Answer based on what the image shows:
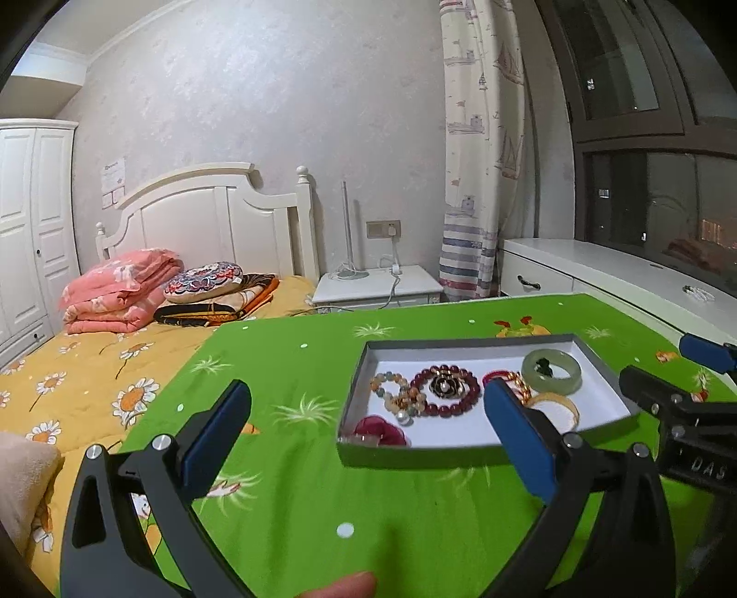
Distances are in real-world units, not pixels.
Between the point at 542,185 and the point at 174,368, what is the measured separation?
4.636ft

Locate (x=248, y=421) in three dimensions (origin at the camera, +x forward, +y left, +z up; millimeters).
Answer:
(263, 125, -125)

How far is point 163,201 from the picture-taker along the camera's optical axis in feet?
4.064

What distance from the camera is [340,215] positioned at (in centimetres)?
138.9

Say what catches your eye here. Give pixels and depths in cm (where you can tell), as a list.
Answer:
- green cloth [295, 368]: 36.2 cm
- gold bangle [553, 407]
- white nightstand [376, 285]: 120.4 cm
- dark red bead bracelet [449, 390]
- bed [69, 382]
- pale bead bracelet [396, 391]

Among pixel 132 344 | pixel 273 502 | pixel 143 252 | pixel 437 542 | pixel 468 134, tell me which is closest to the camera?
pixel 437 542

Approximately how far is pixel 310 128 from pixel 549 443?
1520 millimetres

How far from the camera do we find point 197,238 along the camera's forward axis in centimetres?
133.7

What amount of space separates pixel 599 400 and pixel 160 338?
1.205 metres

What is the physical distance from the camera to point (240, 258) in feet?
4.586

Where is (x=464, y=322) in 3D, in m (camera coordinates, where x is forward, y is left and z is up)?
(0.457, -0.162, -0.033)

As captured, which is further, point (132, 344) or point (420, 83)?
point (420, 83)

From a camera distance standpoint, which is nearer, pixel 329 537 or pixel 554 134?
pixel 329 537

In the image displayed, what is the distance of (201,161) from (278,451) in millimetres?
1593

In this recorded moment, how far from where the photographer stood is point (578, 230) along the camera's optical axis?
0.934 metres

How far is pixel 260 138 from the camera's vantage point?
1220 mm

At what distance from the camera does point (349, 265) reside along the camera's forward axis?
1.455m

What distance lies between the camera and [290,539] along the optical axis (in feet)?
0.469
